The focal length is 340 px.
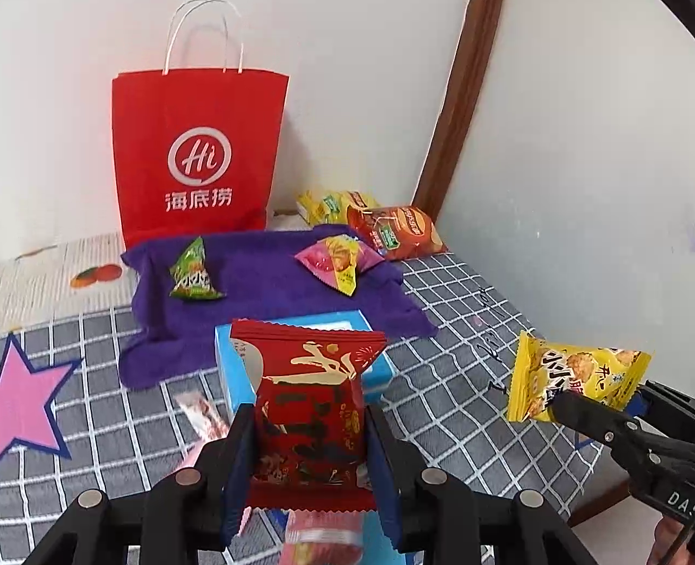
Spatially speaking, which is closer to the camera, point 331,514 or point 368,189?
point 331,514

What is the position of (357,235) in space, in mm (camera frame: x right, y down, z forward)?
(17, -77, 544)

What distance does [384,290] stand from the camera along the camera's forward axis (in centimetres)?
47.3

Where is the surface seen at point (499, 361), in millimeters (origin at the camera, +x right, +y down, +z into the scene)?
(228, 108, 449)

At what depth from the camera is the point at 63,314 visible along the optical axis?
0.305 meters

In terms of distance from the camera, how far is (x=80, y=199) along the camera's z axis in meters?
0.400

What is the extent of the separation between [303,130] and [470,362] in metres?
0.486

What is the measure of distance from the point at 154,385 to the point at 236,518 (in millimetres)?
272

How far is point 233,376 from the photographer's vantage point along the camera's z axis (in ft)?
0.842

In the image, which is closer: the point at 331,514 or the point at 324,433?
the point at 324,433

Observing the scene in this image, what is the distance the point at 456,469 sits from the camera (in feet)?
0.955

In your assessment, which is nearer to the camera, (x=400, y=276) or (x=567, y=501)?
(x=567, y=501)

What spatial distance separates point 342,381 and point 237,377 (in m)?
0.185

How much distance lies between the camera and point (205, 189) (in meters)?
0.420

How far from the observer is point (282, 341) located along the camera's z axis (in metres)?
0.111

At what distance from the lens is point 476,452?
1.031ft

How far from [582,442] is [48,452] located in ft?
2.120
